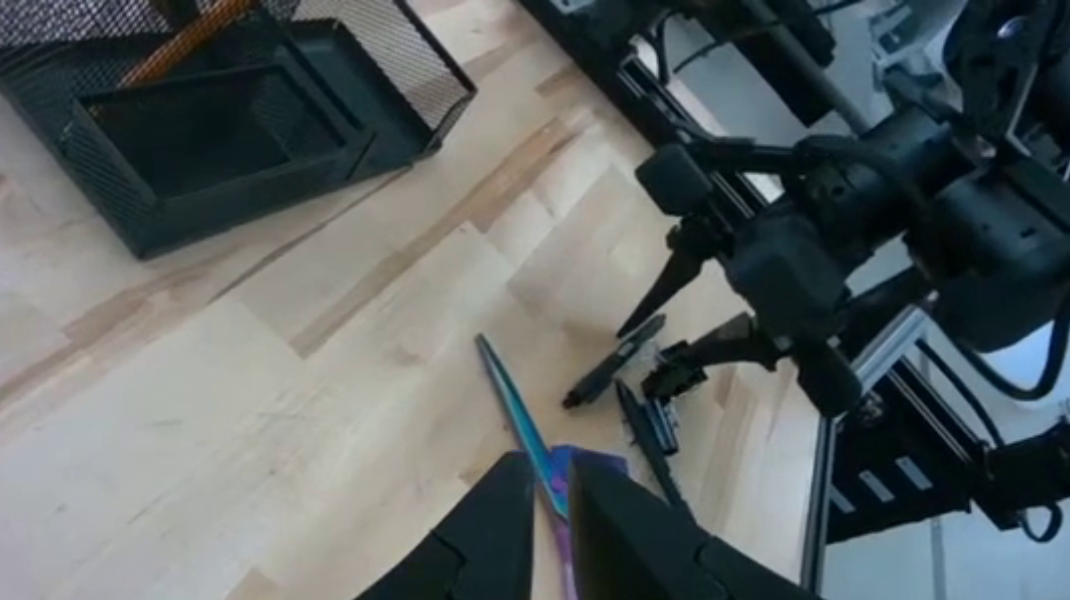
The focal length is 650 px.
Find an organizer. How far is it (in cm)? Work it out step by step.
Pixel: (213, 109)
Opposite edges: (33, 128), (450, 128)
Size in pixels = 450 - 33 = 417 px
Physical size ≈ 21.3 cm
Depth = focal length * physical size / size in pixels = 650 * 21.3 / 417 = 33.2 cm
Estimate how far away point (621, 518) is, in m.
0.080
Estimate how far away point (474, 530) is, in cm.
7.5
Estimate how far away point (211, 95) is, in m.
0.303
